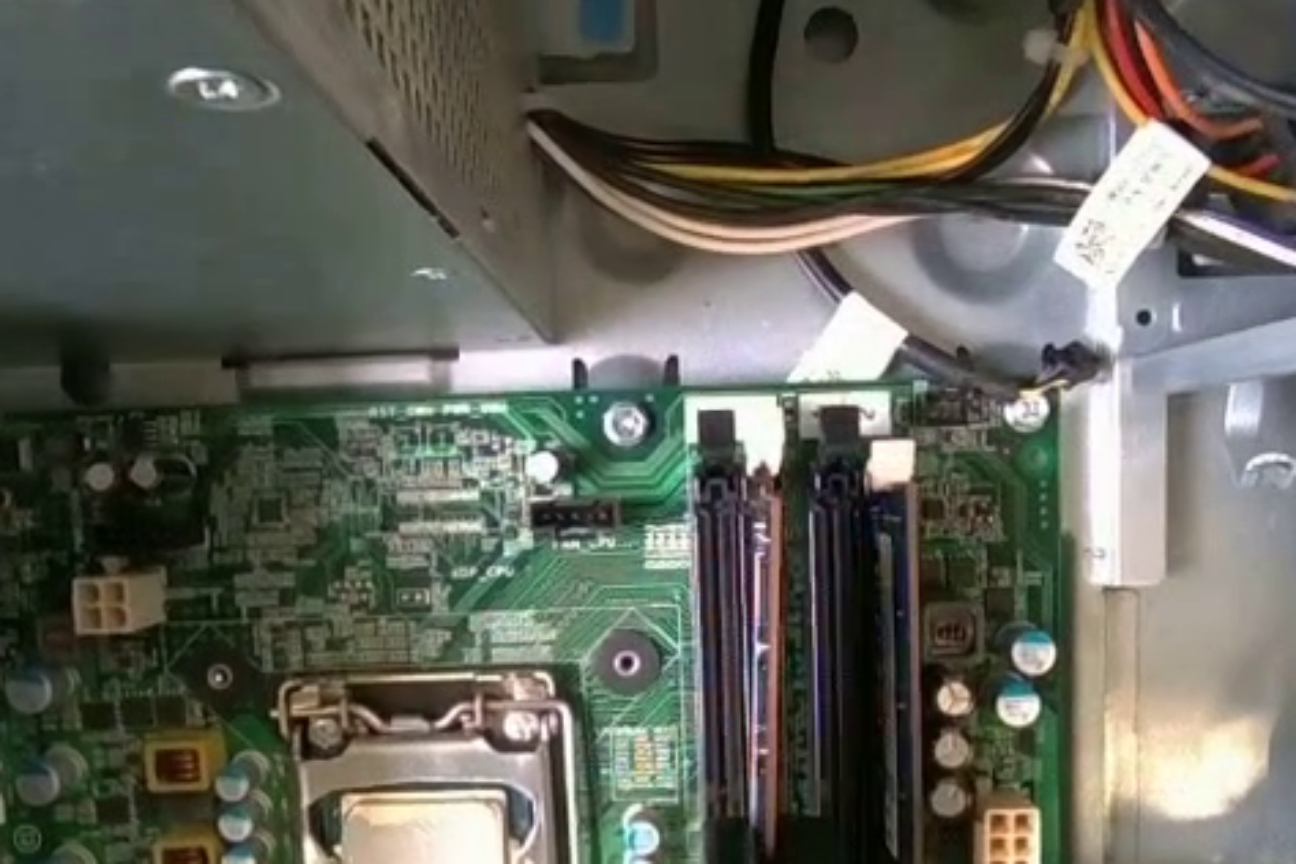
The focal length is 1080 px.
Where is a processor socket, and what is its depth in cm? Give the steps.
Location: (438, 777)
Edges: (303, 842), (574, 808)
Apparent size = sqrt((574 - 303)**2 + (842 - 808)**2) = 273 px
True size ~ 5.0 cm
Distance = focal length * true size / apparent size = 1080 * 5.0 / 273 = 19.8 cm
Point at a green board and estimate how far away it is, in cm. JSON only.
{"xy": [329, 540], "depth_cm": 19.6}
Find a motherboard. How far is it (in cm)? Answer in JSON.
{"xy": [214, 712], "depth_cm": 19.9}
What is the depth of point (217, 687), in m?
0.198
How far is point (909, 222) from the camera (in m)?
0.202
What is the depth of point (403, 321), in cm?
16.5
